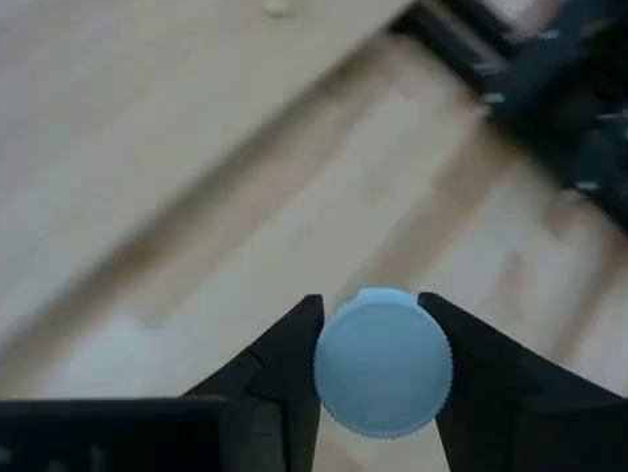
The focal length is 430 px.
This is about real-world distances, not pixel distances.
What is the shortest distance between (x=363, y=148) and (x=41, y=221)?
0.22m

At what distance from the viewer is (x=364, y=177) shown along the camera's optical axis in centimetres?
32.8

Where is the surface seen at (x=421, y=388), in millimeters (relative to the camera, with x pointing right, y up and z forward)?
(19, -28, 76)

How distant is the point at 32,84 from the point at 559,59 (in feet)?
1.28

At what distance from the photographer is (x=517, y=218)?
34.8 cm

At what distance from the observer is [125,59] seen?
26.2 centimetres

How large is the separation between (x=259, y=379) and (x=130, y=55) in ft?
0.85

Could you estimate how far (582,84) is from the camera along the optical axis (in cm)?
31.9

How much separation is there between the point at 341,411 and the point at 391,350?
0.01 m

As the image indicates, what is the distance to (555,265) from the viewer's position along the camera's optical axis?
343mm

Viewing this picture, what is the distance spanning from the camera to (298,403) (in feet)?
0.22

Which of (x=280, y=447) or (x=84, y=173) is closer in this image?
(x=280, y=447)

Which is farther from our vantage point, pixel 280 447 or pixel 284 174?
pixel 284 174

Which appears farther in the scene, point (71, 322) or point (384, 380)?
point (71, 322)

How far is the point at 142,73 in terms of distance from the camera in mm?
263

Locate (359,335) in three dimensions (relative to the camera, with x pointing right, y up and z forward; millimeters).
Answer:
(8, -18, 78)

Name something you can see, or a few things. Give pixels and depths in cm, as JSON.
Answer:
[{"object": "round pale cap", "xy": [384, 364], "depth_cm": 7.7}]

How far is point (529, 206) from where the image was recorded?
1.163ft
